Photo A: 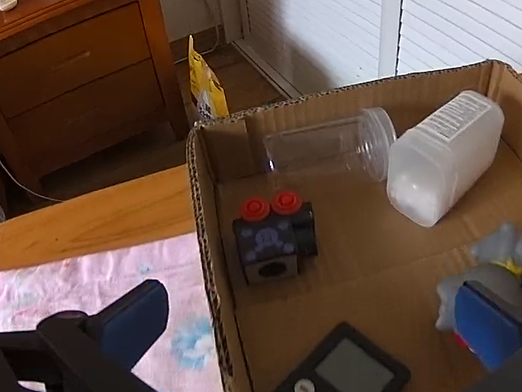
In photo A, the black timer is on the right.
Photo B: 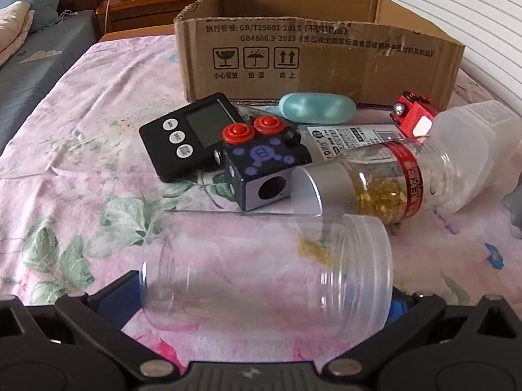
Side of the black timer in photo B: left.
